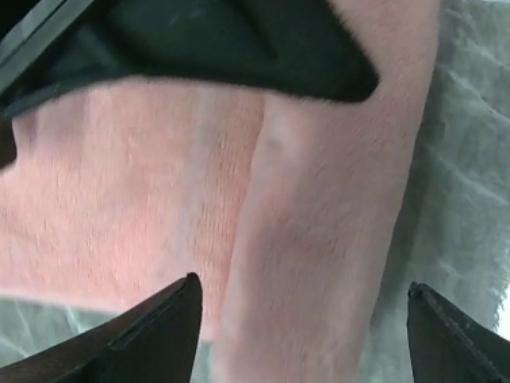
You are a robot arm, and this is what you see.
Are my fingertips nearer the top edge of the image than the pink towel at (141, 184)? No.
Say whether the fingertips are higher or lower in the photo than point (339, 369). The fingertips are higher in the photo.
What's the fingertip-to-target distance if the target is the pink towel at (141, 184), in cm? Something like 13.7 cm.
